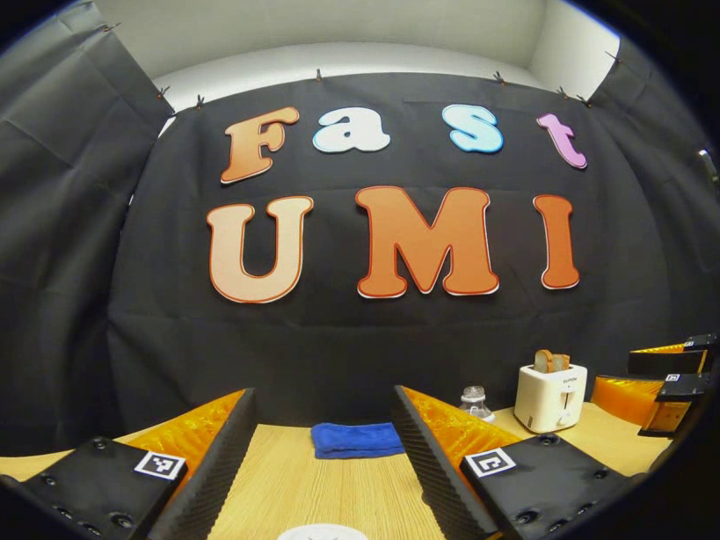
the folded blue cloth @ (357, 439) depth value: 50.5 cm.
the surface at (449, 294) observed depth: 65.3 cm.
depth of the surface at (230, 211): 74.9 cm.
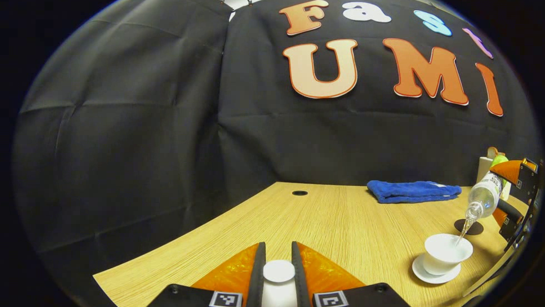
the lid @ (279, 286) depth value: 8.0 cm.
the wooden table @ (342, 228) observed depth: 34.7 cm.
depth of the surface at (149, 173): 45.4 cm.
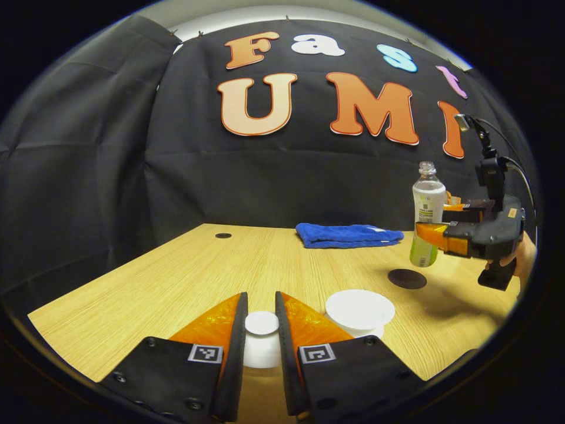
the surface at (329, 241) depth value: 56.7 cm.
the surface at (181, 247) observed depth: 48.6 cm.
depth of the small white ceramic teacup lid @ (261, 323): 9.9 cm.
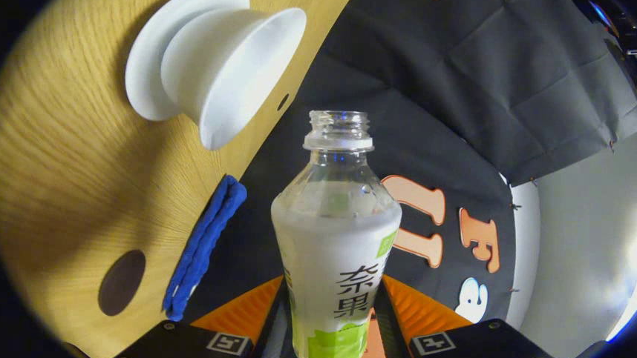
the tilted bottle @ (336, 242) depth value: 8.2 cm.
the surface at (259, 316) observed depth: 9.1 cm.
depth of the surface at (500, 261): 78.1 cm.
